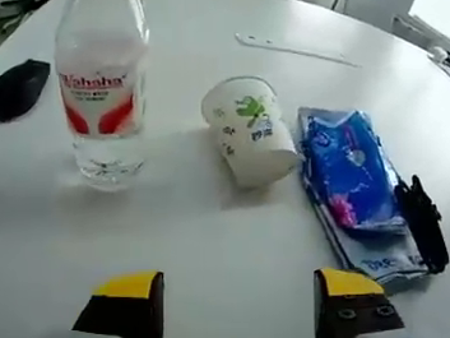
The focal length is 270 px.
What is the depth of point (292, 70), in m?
0.42
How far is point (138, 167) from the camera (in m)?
0.20
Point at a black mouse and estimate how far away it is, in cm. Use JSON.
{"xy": [18, 89], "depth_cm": 20.4}
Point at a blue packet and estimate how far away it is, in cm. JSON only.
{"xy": [349, 170], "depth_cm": 24.6}
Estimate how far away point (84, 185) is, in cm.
19.0
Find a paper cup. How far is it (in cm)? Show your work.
Position in the image: (241, 109)
Opposite edges: (227, 79), (274, 181)
Size in pixels = √((274 − 227)² + (181 − 79)²) = 112 px
True size ≈ 9.6 cm
Distance from the camera = focal length × true size ÷ size in pixels = 270 × 9.6 ÷ 112 = 23.1 cm
